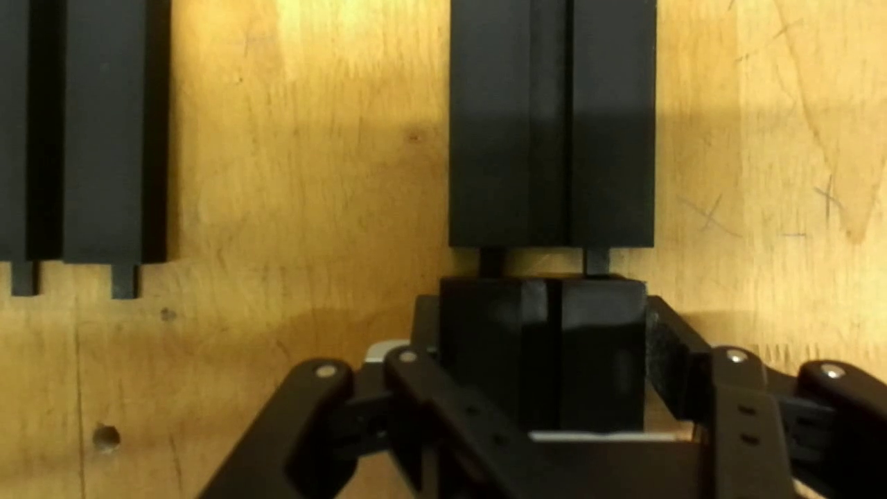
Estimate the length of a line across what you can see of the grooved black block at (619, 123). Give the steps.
Real size ≈ 2.6 cm
Edges: (572, 123), (655, 124)
Size in pixels = sqrt((655 - 572)^2 + (124 - 123)^2) = 83 px
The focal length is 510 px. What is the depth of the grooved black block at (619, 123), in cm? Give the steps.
Depth = focal length * real size / size in pixels = 510 * 2.6 / 83 = 16.0 cm
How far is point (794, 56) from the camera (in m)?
0.17
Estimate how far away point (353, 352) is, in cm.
17.5
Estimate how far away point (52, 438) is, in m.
0.18
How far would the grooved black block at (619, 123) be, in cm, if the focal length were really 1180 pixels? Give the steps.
Depth = focal length * real size / size in pixels = 1180 * 2.6 / 83 = 37.0 cm
